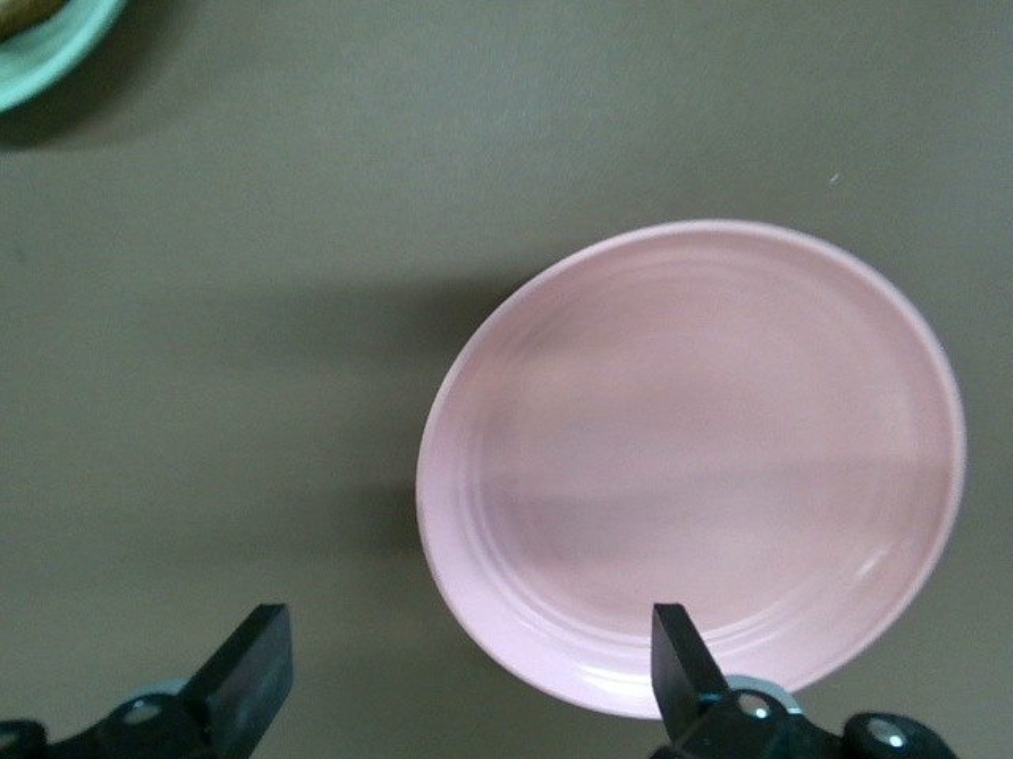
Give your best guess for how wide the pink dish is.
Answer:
7.8 inches
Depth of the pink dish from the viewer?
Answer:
9.6 inches
